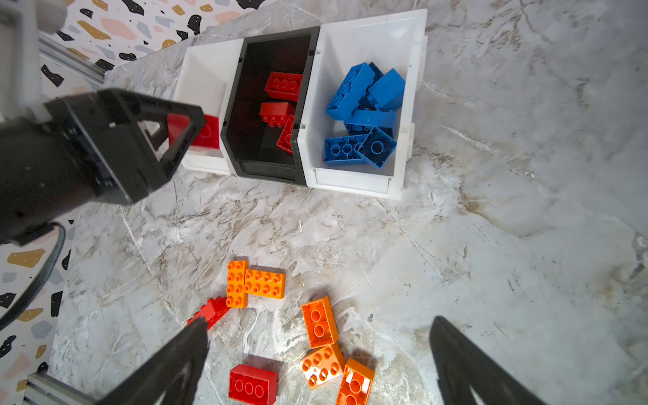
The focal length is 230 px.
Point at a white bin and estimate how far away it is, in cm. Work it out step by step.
Pixel: (385, 39)
Edge pixels: (308, 89), (412, 105)
Apparent size = sqrt((412 - 308)^2 + (105 - 89)^2) = 105 px
Physical size ≈ 12.0 cm
Depth = focal length * physical size / apparent size = 230 * 12.0 / 105 = 26.3 cm
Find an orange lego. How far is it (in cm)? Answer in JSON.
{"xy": [318, 313], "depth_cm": 29.0}
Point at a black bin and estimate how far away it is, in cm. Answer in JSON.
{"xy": [282, 52], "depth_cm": 32.4}
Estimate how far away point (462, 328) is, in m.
0.241
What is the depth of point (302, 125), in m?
0.267
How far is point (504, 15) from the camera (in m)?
0.276
